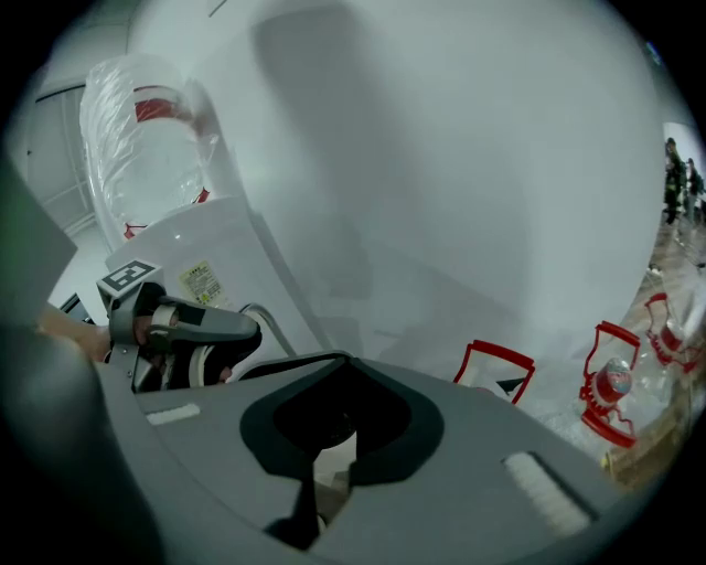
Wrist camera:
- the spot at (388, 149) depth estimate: 198 mm.
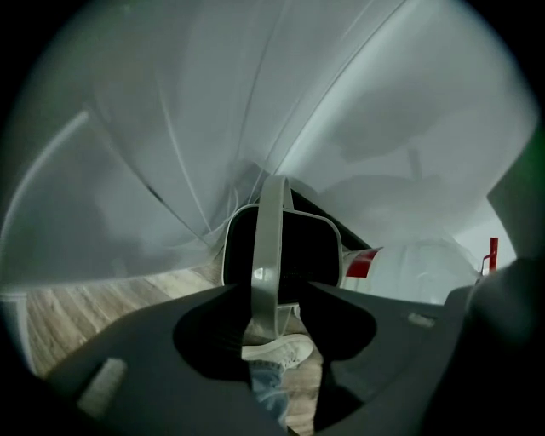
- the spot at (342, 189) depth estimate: 296 mm.
